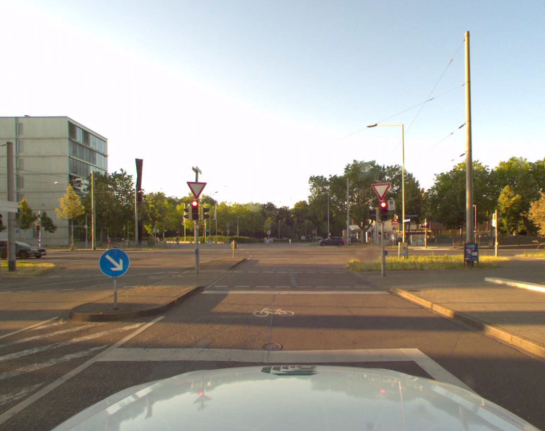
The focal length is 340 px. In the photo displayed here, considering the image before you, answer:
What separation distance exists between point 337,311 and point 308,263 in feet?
45.0

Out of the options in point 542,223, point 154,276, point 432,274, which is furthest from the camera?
point 154,276

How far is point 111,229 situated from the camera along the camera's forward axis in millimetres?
69767

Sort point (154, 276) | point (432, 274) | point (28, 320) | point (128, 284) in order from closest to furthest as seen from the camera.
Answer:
point (28, 320) → point (128, 284) → point (432, 274) → point (154, 276)

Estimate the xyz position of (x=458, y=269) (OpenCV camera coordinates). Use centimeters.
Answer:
(891, 255, 1556)

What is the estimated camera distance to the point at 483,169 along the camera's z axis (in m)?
67.2

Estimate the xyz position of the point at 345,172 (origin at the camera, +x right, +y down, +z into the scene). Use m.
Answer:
(15.06, -8.53, 68.44)

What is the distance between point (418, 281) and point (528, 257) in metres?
13.5

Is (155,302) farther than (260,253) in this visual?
No

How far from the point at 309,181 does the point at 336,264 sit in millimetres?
51247

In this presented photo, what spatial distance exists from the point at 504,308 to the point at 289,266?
12424 millimetres

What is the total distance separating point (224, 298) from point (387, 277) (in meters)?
7.42

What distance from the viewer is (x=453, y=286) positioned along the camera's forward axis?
9.79 meters

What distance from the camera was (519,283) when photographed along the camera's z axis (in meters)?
9.55

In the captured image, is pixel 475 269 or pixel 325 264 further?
pixel 325 264

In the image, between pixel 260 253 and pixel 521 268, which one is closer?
pixel 521 268

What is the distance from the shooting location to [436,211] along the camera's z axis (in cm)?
6758

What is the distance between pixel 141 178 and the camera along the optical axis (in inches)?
2866

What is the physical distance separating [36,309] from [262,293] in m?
5.56

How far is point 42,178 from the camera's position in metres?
71.0

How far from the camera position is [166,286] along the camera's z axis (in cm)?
1020

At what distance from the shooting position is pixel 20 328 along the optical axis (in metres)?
6.22

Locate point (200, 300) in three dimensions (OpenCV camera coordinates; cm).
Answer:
(-186, 220, 875)
